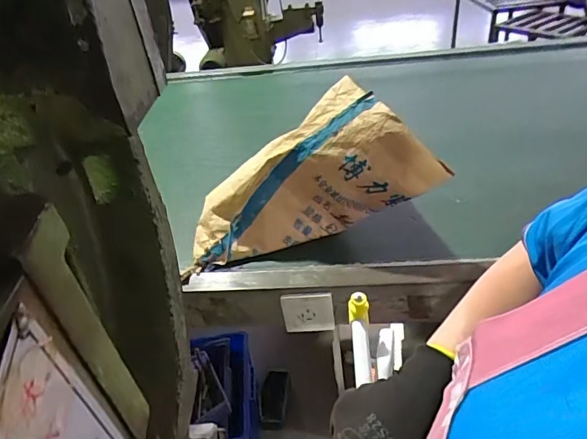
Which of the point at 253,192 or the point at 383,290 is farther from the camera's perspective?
the point at 253,192

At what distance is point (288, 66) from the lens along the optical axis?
1885mm

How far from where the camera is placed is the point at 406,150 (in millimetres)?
747

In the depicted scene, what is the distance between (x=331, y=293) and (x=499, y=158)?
111.4 cm

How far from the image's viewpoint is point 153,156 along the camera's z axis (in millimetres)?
1206

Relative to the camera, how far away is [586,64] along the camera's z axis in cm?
156.2

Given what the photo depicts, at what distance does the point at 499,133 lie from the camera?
5.259 ft

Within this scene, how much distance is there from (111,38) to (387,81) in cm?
147.2

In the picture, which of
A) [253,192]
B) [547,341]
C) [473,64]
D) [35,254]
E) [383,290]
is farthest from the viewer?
[473,64]

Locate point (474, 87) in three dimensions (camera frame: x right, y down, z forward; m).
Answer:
(0.607, -0.443, 1.536)

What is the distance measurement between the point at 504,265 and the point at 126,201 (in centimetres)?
36.8

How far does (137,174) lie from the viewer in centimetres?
18.7

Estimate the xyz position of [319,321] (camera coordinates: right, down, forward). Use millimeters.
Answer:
(47, 184, 820)

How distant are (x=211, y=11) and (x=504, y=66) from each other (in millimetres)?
1670

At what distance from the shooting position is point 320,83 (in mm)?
1711

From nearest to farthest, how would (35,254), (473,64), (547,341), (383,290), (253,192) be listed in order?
(35,254) → (547,341) → (383,290) → (253,192) → (473,64)

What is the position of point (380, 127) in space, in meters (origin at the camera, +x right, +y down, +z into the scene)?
(0.145, -0.154, 0.762)

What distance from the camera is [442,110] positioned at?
1.551m

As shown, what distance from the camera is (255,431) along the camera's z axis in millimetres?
1531

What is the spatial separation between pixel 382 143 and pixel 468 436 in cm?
59.0

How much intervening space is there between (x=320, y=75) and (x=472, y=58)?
0.530m

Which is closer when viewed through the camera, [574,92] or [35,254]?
[35,254]

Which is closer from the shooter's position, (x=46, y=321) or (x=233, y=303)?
(x=46, y=321)
